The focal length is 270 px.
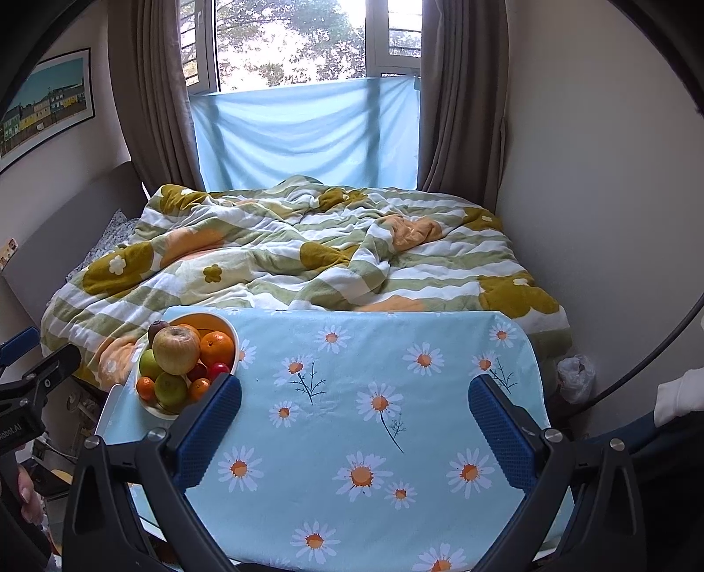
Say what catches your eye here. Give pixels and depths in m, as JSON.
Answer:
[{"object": "bowl", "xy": [236, 348], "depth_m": 0.368}]

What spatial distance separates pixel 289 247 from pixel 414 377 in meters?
0.625

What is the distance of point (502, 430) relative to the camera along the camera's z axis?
0.263ft

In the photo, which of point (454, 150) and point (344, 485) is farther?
point (454, 150)

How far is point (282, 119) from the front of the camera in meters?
1.227

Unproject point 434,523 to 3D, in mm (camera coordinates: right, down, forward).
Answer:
(95, 258, 223)

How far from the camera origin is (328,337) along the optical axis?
1.402ft

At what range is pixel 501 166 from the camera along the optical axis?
1103 mm

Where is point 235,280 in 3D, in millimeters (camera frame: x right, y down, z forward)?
(-374, -67, 805)

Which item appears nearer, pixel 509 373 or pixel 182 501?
pixel 182 501

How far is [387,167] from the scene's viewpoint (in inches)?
56.76

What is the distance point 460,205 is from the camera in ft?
3.783

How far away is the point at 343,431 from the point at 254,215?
2.990ft

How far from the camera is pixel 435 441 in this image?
303mm

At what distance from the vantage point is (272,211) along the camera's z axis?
3.310ft

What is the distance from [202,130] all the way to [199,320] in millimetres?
1459

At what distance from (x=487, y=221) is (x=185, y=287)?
46.79 inches

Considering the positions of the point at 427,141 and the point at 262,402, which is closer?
the point at 262,402
